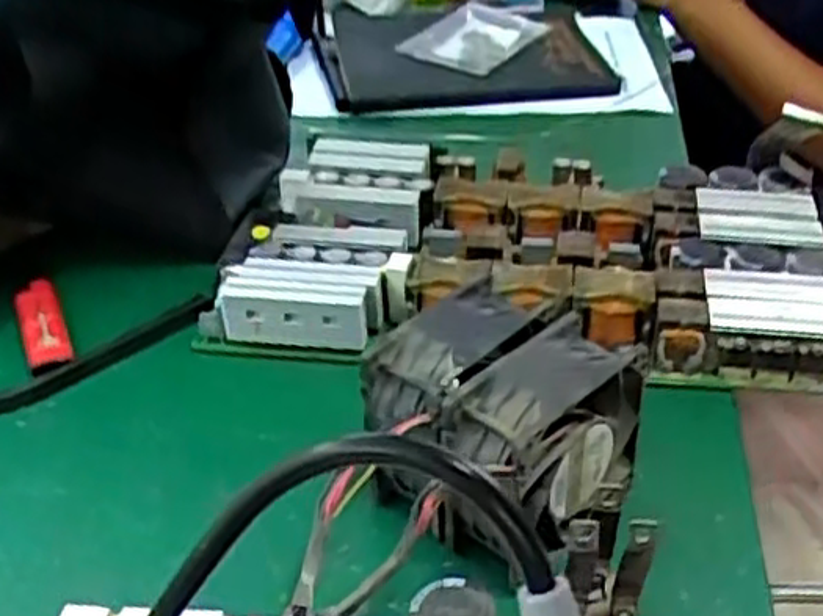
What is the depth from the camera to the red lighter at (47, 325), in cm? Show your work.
Opposite edges: (29, 281), (54, 367)
Physical size across the line of sight ≈ 4.5 cm
Size in the image = √((54 - 29)² + (367 - 281)²) = 90 px
Focal length ≈ 1000 px
Depth = focal length · physical size / size in the image = 1000 · 4.5 / 90 = 50.0 cm
